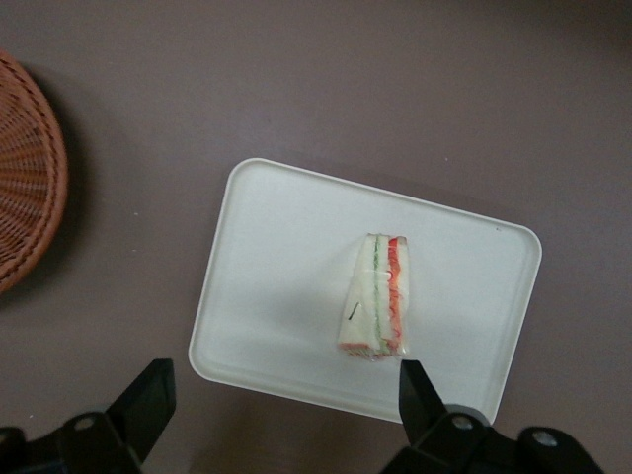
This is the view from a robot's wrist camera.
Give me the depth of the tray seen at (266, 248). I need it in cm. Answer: About 44.7 cm.
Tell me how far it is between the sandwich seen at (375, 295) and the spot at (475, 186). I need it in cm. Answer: About 18.2 cm.
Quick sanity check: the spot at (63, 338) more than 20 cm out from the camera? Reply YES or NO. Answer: YES.
